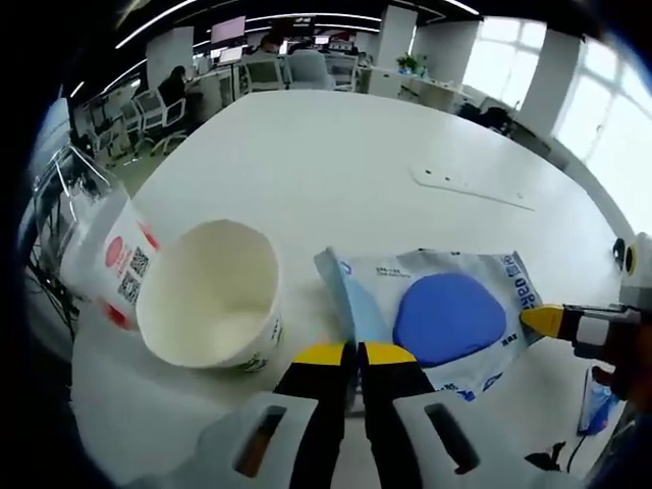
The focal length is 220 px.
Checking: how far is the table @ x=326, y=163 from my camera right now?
The depth is 11.1 in.
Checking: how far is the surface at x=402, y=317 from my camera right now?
The depth is 5.6 in.
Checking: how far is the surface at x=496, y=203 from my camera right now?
The depth is 11.5 in.
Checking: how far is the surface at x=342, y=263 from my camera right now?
The depth is 6.2 in.
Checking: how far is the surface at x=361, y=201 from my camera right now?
The depth is 9.4 in.
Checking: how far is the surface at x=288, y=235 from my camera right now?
The depth is 7.8 in.
